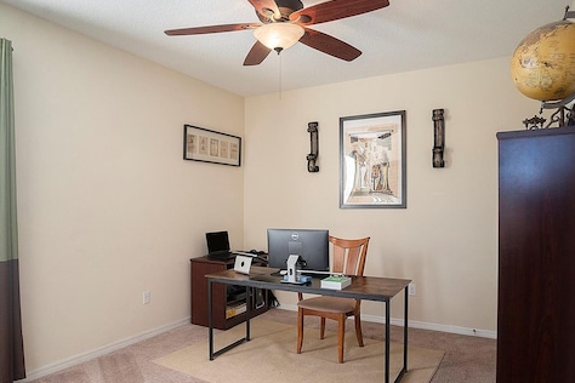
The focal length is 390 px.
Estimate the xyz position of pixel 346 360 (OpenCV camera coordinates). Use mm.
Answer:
(468, 1345, 3032)

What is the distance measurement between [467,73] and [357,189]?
5.06 feet

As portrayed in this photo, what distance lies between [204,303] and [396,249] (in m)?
2.05

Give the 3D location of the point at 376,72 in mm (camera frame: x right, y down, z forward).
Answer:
(915, -1215, 4063)

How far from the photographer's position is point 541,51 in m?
1.52

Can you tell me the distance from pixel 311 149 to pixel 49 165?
8.46 ft

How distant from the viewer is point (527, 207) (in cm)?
143

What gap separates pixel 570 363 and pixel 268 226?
12.2 ft

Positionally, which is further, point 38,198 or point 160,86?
point 160,86

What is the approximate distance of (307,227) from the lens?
178 inches

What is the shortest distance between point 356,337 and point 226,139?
8.75 feet

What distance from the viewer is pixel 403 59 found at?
3706mm

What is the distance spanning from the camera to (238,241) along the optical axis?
4.91 m

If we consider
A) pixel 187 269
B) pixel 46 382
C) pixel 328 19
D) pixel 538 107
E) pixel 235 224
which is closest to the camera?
pixel 328 19

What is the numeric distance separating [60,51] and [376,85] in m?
2.89

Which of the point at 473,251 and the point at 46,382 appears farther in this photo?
the point at 473,251

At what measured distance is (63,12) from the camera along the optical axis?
2881mm

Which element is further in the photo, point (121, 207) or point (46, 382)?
point (121, 207)

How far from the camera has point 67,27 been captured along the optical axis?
10.2ft

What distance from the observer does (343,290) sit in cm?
256

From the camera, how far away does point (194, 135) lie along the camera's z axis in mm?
4274

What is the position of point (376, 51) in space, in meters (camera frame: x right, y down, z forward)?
(0.79, -1.23, 3.50)

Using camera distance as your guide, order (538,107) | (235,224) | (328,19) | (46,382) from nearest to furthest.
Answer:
(328,19) < (46,382) < (538,107) < (235,224)
